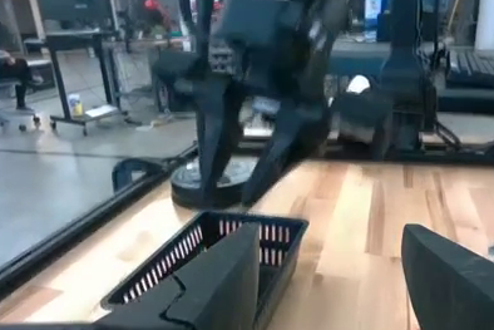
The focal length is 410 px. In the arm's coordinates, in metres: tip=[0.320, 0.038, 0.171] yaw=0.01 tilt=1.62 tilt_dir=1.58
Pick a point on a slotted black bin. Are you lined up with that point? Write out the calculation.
Slotted black bin: pixel (212, 223)
Spot straight below the gripper: below the picture
Error right in the picture ~ -0.095 m
Error up in the picture ~ 0.271 m
Picture right, in the arm's axes = (cos(yaw), sin(yaw)) = (cos(0.01), sin(0.01)) = (1.000, 0.010)
Picture up, in the arm's axes = (-sin(yaw), cos(yaw)) = (-0.010, 1.000)
Move = error right * picture right + error up * picture up = -0.095 * (1.000, 0.010) + 0.271 * (-0.010, 1.000) = (-0.098, 0.270) m
New position = tip + move = (0.320, 0.038) + (-0.098, 0.270) = (0.222, 0.308) m
Length of the move = sqrt((-0.098)**2 + 0.270**2) = 0.287 m
Lined up (within 0.02 m)? 0.287 >= 0.02, so no
